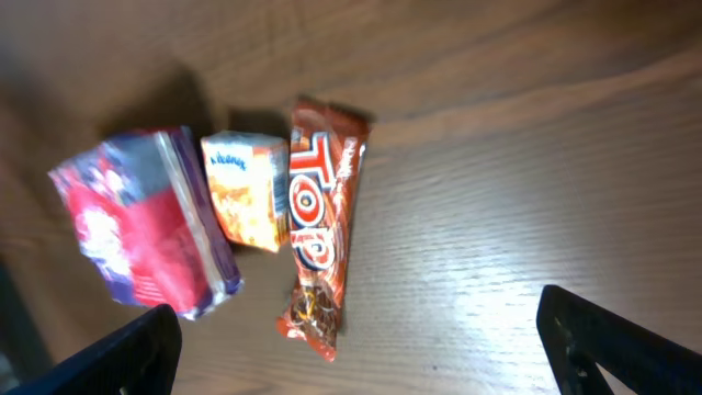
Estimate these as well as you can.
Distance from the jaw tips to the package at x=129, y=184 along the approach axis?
11.9 cm from the fingertips.
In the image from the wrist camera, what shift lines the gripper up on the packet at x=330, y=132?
Move 1.1 cm left and 1.7 cm up.
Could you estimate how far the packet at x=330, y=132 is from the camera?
Looks like 21.3 cm.
